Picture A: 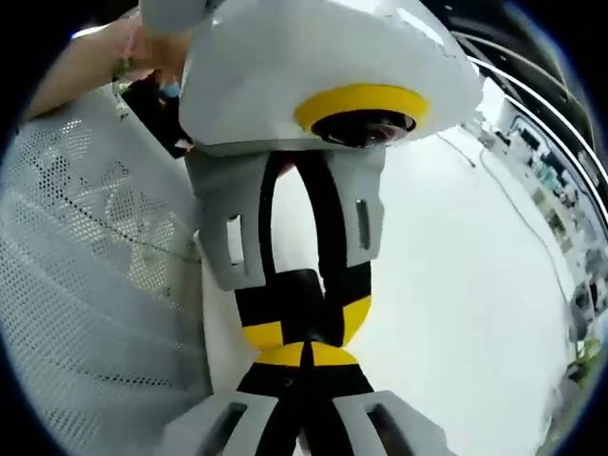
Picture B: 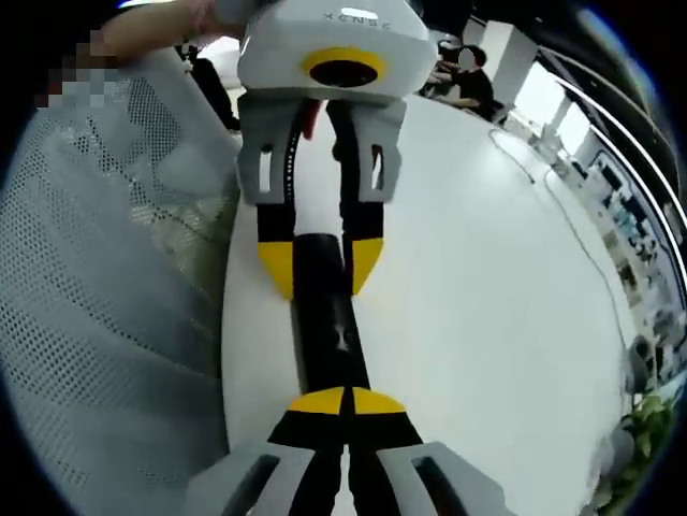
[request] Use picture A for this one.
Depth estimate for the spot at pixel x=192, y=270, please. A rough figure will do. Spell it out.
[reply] Sixteen centimetres
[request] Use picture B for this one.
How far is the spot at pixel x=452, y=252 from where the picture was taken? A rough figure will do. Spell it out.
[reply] Twenty-one centimetres
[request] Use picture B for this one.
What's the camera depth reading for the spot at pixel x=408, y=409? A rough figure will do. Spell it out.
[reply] Thirteen centimetres
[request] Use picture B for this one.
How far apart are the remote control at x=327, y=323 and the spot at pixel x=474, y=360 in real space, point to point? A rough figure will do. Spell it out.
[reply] Thirteen centimetres
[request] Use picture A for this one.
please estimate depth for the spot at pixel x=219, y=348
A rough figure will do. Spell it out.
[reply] Thirteen centimetres
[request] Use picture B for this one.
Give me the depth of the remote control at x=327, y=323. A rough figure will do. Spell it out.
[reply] Fourteen centimetres
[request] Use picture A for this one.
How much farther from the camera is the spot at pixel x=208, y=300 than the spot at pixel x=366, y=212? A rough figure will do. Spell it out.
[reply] Five centimetres
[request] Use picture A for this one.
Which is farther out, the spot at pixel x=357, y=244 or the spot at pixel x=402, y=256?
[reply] The spot at pixel x=402, y=256
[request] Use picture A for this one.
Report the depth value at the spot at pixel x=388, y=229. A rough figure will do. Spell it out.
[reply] Twenty-one centimetres
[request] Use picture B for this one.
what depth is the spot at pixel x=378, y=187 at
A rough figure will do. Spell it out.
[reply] Thirteen centimetres
